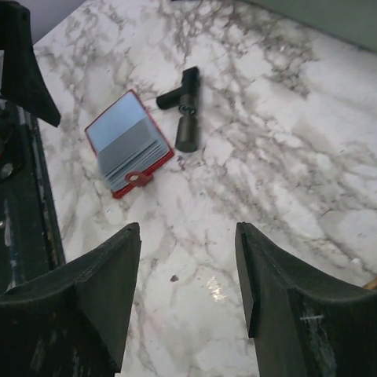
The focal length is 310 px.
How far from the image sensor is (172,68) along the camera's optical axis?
478 mm

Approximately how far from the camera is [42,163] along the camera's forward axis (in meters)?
0.536

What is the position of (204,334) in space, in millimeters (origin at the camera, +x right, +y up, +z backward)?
(16, -149, -310)

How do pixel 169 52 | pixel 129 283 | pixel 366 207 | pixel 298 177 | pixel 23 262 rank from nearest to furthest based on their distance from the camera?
pixel 129 283 → pixel 366 207 → pixel 298 177 → pixel 23 262 → pixel 169 52

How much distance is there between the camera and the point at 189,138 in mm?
379

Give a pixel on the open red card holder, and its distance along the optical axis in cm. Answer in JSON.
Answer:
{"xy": [129, 143], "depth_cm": 42.8}

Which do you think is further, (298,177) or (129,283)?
(298,177)

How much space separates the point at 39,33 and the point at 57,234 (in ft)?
1.787

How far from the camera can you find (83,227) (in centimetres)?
43.7

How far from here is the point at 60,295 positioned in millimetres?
69

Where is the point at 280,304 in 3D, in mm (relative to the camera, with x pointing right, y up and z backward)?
(22, -28, -73)

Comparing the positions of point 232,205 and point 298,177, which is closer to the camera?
point 298,177

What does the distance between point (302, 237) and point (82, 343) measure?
0.263 metres

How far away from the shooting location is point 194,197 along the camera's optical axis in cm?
37.4

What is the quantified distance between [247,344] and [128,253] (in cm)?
21.8

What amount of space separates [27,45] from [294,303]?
378mm

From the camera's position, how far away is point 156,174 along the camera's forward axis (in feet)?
1.359

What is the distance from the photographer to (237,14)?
18.03 inches
